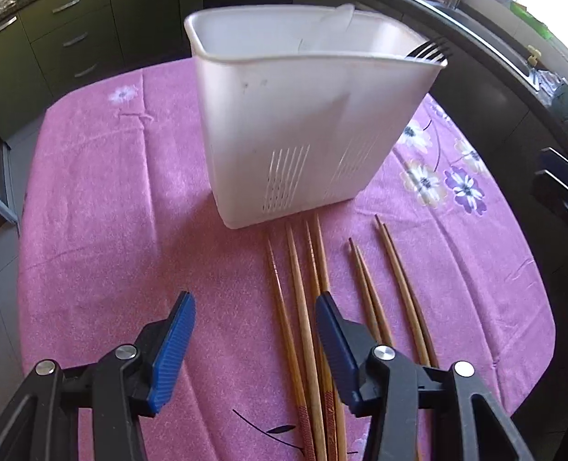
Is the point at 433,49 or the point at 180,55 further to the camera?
the point at 180,55

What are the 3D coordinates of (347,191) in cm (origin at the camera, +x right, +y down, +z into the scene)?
(5.6, -3.4, 24.3)

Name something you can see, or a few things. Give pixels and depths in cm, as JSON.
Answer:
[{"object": "white plastic utensil holder", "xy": [303, 122], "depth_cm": 13.9}]

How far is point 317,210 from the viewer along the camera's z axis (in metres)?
0.254

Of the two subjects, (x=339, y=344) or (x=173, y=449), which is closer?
(x=339, y=344)

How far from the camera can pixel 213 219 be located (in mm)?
235

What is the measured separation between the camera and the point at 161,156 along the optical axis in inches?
10.11

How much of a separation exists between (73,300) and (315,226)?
219 millimetres

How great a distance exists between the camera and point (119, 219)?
0.220 meters

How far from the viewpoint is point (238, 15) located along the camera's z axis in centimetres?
12.1

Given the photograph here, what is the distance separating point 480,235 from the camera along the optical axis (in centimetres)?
27.8

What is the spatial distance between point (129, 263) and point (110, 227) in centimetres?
4.1

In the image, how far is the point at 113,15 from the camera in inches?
37.54

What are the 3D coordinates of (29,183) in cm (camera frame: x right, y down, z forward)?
(-28.5, -5.4, 21.9)

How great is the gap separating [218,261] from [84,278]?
11.9cm

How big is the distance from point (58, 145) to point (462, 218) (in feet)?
1.596

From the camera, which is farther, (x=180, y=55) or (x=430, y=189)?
(x=180, y=55)

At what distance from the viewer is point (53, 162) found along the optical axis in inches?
9.27
